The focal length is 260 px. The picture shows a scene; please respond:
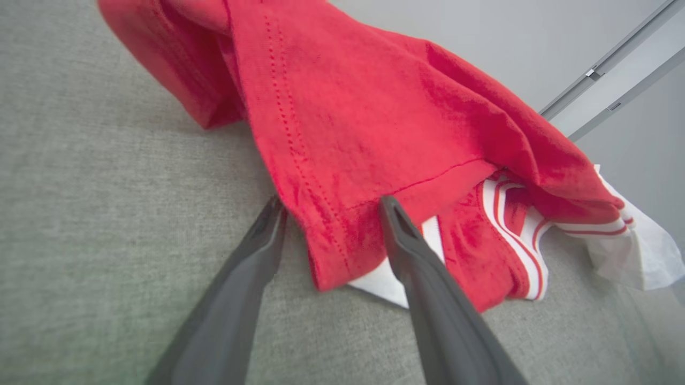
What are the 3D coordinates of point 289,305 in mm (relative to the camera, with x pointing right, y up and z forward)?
(-19, -45, 96)

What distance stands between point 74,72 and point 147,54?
65mm

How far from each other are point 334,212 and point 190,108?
0.239 ft

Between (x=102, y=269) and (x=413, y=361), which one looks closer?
(x=102, y=269)

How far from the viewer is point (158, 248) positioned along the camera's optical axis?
8.7 cm

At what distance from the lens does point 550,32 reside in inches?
28.02

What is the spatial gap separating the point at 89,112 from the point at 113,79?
26 mm

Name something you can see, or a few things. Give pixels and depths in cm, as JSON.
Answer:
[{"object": "stitched hem", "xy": [326, 252], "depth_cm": 9.8}, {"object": "garment", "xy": [375, 106], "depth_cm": 13.3}, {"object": "bare bench", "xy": [106, 187], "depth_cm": 9.1}]

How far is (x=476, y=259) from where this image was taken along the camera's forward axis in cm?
13.7

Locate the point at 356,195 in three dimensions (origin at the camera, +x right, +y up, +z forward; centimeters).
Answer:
(0.6, -0.5, 11.1)

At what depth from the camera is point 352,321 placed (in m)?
0.103

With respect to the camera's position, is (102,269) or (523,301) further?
(523,301)

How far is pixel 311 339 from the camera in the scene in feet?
0.304

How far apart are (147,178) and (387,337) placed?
4.50 inches

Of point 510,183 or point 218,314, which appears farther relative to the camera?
point 510,183

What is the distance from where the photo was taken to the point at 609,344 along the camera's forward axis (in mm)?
180

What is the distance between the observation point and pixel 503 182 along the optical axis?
0.206 metres

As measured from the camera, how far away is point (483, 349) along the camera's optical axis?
0.178ft
